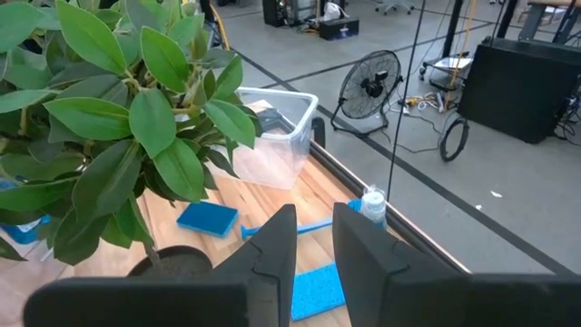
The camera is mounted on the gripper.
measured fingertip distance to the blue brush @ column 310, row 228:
0.431 metres.
